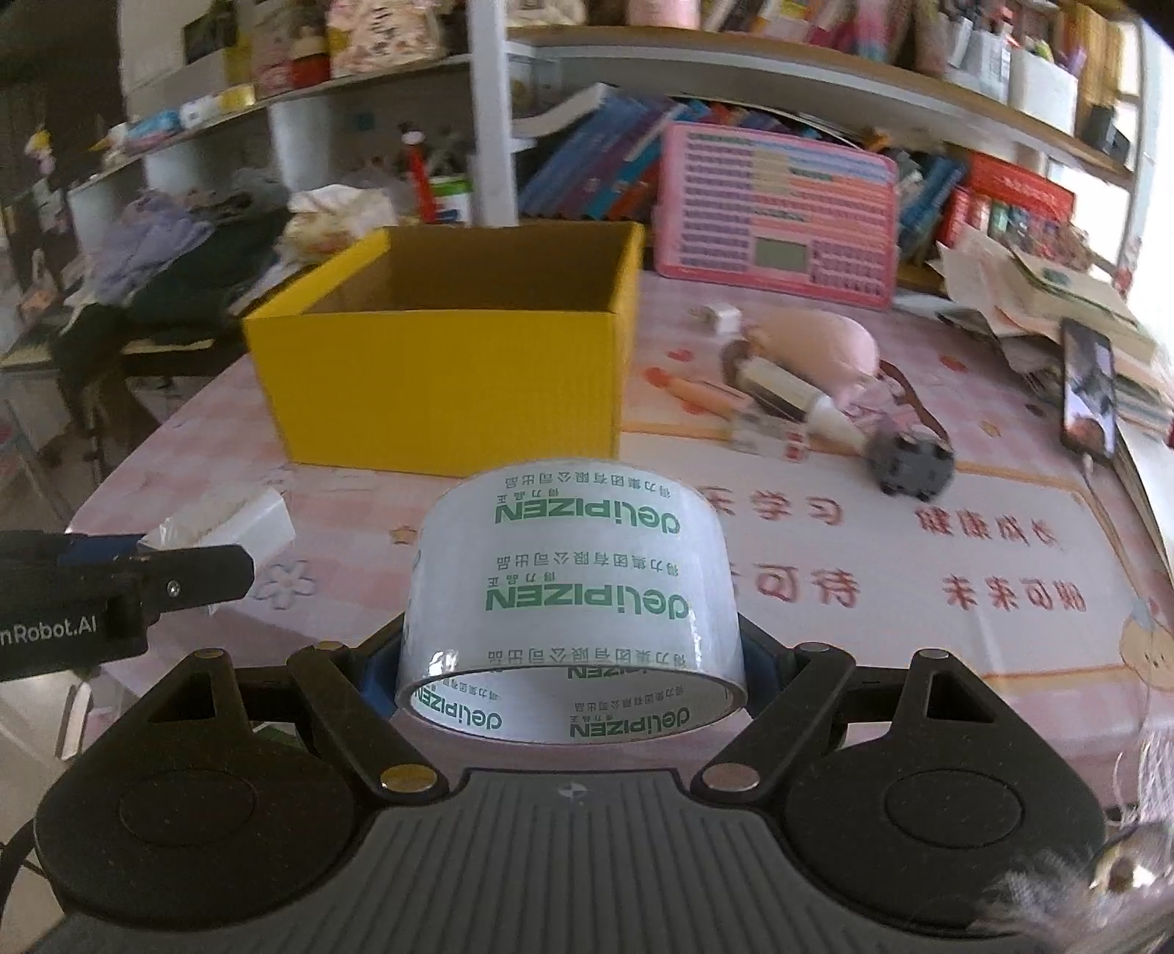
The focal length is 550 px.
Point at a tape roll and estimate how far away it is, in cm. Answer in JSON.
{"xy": [572, 607], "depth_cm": 8.8}
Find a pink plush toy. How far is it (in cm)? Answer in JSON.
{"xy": [825, 349], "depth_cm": 37.8}
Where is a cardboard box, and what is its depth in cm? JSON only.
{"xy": [434, 349], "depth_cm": 29.7}
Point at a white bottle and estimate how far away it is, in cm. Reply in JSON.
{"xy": [797, 398], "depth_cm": 37.9}
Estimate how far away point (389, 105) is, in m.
0.828
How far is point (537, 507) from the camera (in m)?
0.099
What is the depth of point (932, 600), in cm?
26.6
